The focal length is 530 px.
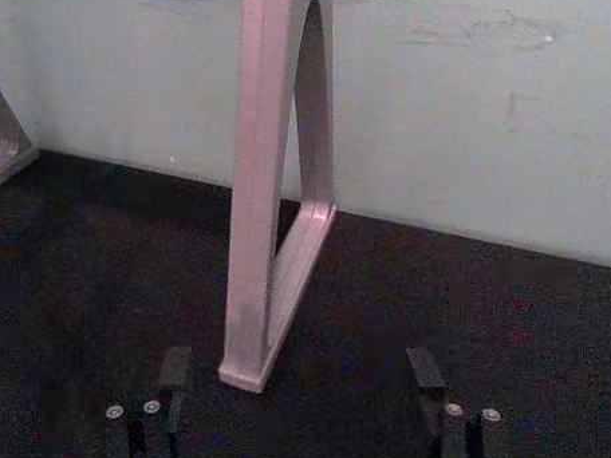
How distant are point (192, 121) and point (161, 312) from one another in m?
0.165

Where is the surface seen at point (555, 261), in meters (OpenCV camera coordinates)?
(0.178, 0.023, 0.388)

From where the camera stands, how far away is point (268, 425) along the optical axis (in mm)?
283

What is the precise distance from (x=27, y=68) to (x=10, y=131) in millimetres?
56

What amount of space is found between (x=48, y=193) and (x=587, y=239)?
41.7cm

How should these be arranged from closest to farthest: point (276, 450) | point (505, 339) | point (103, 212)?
point (276, 450)
point (505, 339)
point (103, 212)

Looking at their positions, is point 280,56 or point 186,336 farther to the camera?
point 186,336

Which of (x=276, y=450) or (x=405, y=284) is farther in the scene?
(x=405, y=284)

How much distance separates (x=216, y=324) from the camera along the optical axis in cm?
33.0

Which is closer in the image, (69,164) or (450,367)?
(450,367)

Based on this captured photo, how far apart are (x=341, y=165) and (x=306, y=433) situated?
0.649ft

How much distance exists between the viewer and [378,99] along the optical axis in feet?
1.189

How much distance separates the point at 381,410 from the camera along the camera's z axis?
0.293 metres

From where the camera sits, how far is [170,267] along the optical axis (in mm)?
366

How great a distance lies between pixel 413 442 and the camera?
281 millimetres

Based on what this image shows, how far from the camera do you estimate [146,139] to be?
44.5cm

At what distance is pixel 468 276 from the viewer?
1.220ft

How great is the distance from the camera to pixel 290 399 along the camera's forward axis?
0.295m

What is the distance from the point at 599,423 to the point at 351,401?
0.130 metres

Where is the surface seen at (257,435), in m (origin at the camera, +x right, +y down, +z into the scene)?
(-0.025, 0.107, 0.278)

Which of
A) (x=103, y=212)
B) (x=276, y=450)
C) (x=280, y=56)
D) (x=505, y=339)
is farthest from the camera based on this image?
(x=103, y=212)

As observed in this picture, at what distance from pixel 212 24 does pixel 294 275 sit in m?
0.186

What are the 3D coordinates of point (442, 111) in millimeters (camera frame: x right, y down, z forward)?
(92, -79, 356)
